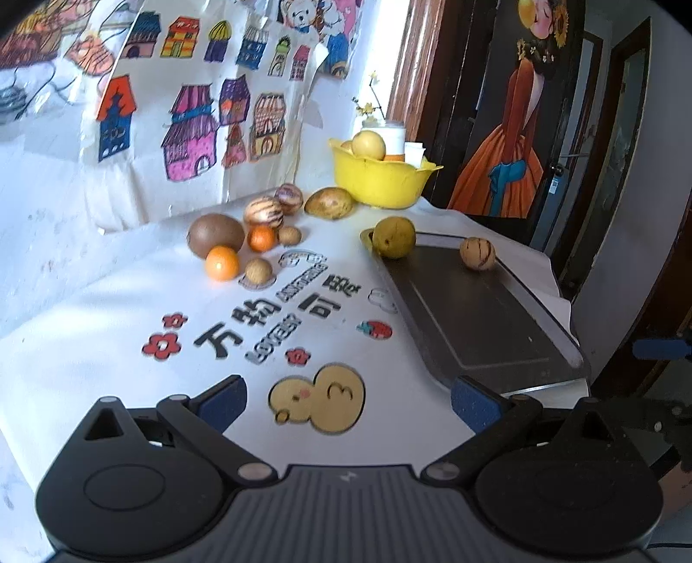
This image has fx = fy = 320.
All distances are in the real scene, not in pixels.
The distance of the point at x=346, y=363 from the point at x=440, y=330 is about 10.9 cm.
The point at x=321, y=235 is at a depth of 43.2 cm.
The point at x=232, y=343 appears at a camera distance of 23.5 cm.
